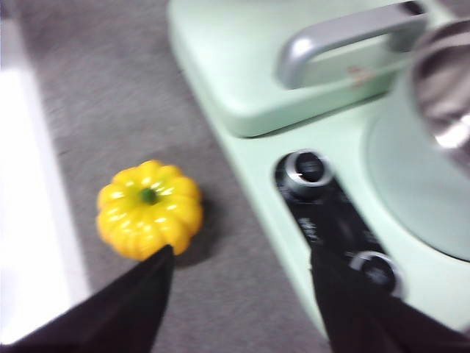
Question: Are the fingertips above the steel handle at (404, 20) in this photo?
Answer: No.

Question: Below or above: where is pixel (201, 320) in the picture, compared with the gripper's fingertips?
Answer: Pixel (201, 320) appears below the gripper's fingertips in the picture.

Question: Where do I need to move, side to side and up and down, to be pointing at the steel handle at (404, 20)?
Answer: 125 millimeters right and 91 millimeters up to line up with the steel handle at (404, 20).

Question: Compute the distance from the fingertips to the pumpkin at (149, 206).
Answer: I'd put it at 146 millimeters.

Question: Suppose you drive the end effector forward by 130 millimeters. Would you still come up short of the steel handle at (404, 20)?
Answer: yes

